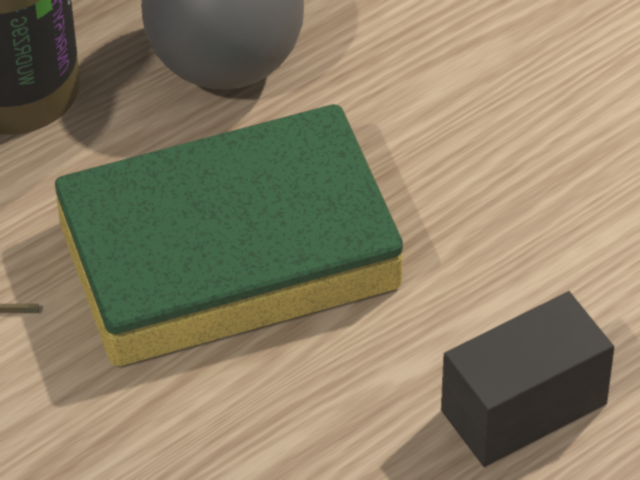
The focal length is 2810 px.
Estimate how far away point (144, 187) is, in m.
0.937
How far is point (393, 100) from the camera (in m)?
0.992
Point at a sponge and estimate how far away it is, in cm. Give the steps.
Pixel: (228, 234)
Edge pixels: (78, 274), (379, 190)
Apparent size = sqrt((379 - 78)^2 + (274 - 190)^2) = 313 px
Real size ≈ 10.4 cm
Depth = focal length * real size / apparent size = 2810 * 10.4 / 313 = 93.4 cm
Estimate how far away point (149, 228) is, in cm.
92.6
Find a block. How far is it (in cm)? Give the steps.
Pixel: (526, 378)
Edge pixels: (447, 418), (606, 336)
Apparent size = sqrt((606 - 447)^2 + (418 - 336)^2) = 179 px
Real size ≈ 5.9 cm
Depth = focal length * real size / apparent size = 2810 * 5.9 / 179 = 92.6 cm
